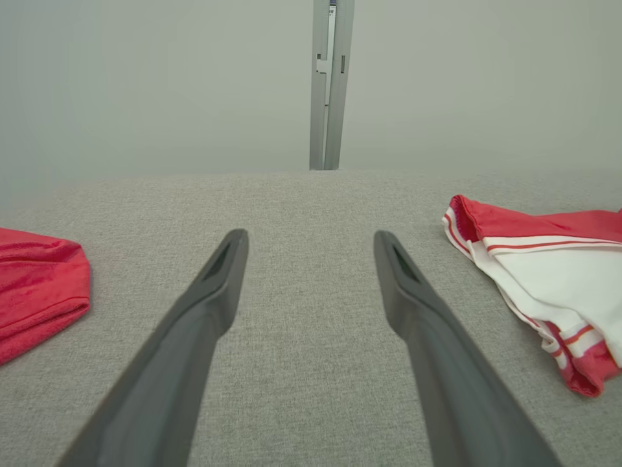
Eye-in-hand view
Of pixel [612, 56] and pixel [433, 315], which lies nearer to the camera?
pixel [433, 315]
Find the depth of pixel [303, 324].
23.6 cm
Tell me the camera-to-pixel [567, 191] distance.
45.1 cm
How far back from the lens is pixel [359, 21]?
63.5 cm
